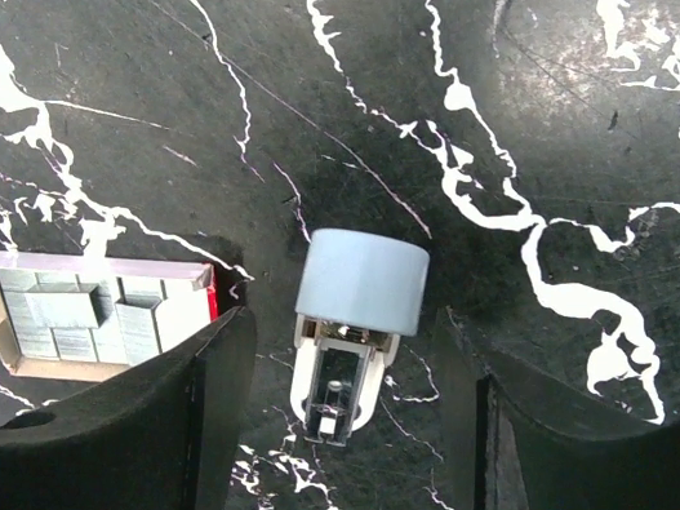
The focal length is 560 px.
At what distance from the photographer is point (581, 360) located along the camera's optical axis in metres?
0.172

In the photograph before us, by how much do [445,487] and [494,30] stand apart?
6.21 inches

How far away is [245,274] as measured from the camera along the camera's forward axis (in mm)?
171

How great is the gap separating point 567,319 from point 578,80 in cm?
7.1

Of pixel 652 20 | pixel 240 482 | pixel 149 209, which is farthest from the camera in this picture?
pixel 240 482

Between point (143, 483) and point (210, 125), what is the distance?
97 millimetres

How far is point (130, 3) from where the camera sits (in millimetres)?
139

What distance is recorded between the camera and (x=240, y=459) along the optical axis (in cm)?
20.9

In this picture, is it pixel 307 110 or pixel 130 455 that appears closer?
pixel 130 455

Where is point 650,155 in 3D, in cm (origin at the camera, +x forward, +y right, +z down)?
(14.0, 8.1, -2.6)

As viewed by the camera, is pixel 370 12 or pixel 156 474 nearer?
pixel 156 474

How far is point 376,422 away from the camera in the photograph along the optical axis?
0.635ft

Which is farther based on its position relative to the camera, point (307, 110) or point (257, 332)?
point (257, 332)

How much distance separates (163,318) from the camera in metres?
0.165

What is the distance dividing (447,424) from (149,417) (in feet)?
0.243

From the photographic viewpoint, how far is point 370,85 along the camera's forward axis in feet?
0.462

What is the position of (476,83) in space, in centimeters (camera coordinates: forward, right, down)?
(13.7, 3.4, -4.3)

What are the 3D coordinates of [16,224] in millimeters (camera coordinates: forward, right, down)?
(172, -97, -9)

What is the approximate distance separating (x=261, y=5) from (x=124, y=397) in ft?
0.313

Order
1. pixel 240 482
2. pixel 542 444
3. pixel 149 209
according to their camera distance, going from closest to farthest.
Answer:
pixel 542 444 < pixel 149 209 < pixel 240 482

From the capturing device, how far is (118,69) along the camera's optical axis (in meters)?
0.146

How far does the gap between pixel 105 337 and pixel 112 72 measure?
0.264 feet

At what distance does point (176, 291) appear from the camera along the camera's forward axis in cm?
16.4
